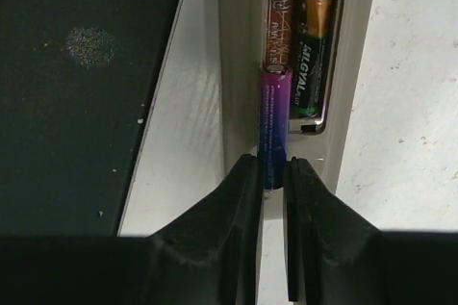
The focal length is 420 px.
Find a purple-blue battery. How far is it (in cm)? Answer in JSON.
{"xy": [276, 77], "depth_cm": 12.8}
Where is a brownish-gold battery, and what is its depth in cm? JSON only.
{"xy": [279, 12], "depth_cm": 12.7}
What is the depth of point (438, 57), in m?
0.17
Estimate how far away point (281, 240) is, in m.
0.23
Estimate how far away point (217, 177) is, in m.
0.19
